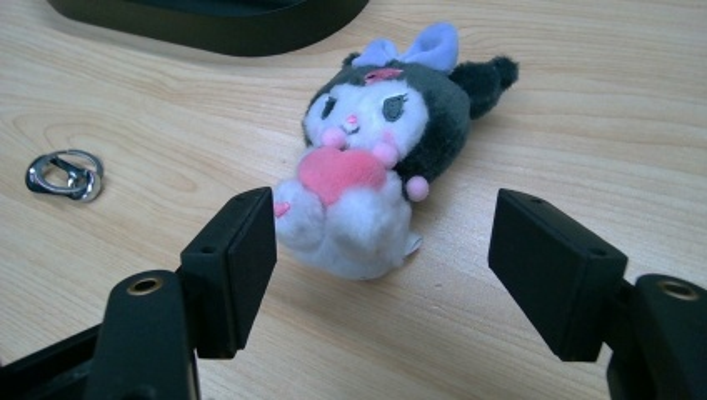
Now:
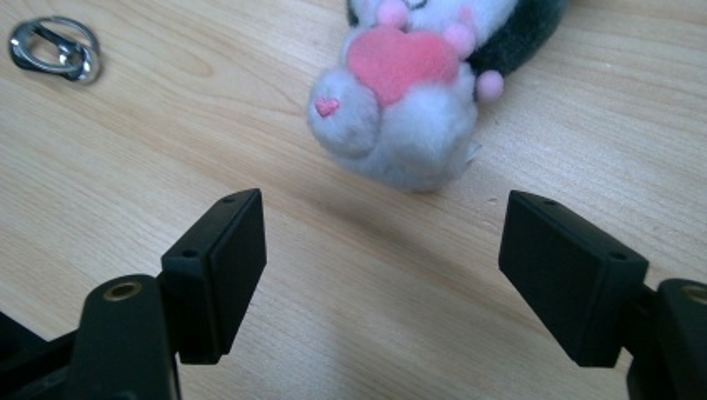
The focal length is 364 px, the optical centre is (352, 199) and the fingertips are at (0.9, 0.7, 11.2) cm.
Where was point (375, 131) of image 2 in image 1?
[321, 227]
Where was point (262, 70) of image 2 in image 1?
[238, 185]
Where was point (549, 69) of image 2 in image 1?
[474, 173]
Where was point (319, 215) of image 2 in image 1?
[283, 308]
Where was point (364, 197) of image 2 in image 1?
[324, 289]
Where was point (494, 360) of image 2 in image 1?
out of view
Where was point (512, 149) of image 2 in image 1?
[451, 240]
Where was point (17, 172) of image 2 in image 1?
[6, 282]
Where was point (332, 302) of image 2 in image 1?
[294, 394]
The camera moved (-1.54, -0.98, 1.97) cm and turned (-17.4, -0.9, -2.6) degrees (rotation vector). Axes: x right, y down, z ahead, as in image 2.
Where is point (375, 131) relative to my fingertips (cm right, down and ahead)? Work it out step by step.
In image 1: (321, 227)
Lens distortion: small
Corrected for the turn = (321, 227) rotated by (17.4, 0.9, 2.6) degrees = (327, 114)
Parallax in x = 327 - 375 = -48 px
Pixels from centre = 327 - 352 = -25 px
Depth = (focal length × move right - pixels from centre × move ahead) / parallax = (364 × (-1.54) - (-25) × 1.97) / (-48) = (-560.56 - (-49.25)) / (-48) = -511.31 / (-48) = 10.7 cm
Right of the camera = (x - centre x) × depth / focal length = (375 - 352) × 10.7 / 364 = 0.7 cm
Down from the camera = (y - centre y) × depth / focal length = (131 - 199) × 10.7 / 364 = -2.0 cm
From the fingertips = (right, down, depth) - fingertips = (0.7, -2.0, 10.7) - (0.9, 0.7, 11.2) = (-0.2, -2.7, -0.5) cm
Is that point where the fingertips would close? no
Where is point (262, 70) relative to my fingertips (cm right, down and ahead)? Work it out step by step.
In image 1: (238, 185)
Lens distortion: small
Corrected for the turn = (238, 185) rotated by (17.4, 0.9, 2.6) degrees = (241, 64)
Parallax in x = 241 - 262 = -21 px
Pixels from centre = 241 - 352 = -111 px
Depth = (focal length × move right - pixels from centre × move ahead) / parallax = (364 × (-1.54) - (-111) × 1.97) / (-21) = (-560.56 - (-218.67)) / (-21) = -341.89 / (-21) = 16.3 cm
Right of the camera = (x - centre x) × depth / focal length = (262 - 352) × 16.3 / 364 = -4.0 cm
Down from the camera = (y - centre y) × depth / focal length = (70 - 199) × 16.3 / 364 = -5.8 cm
From the fingertips = (right, down, depth) - fingertips = (-4.0, -5.8, 16.3) - (0.9, 0.7, 11.2) = (-4.9, -6.5, 5.1) cm
Is that point where the fingertips would close? no
